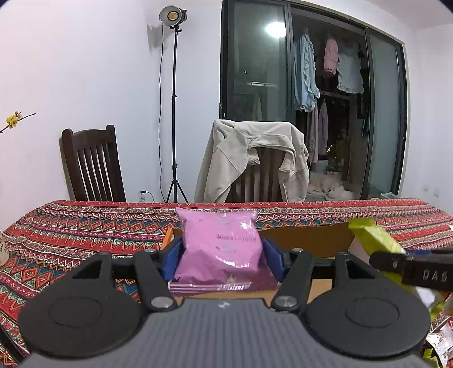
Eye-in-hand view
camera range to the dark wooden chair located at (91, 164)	74.5 cm
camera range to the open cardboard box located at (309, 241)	31.1 cm
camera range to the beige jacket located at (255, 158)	106.0 cm
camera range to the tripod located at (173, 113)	155.2 cm
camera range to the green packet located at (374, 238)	16.4 cm
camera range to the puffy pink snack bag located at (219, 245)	13.0 cm
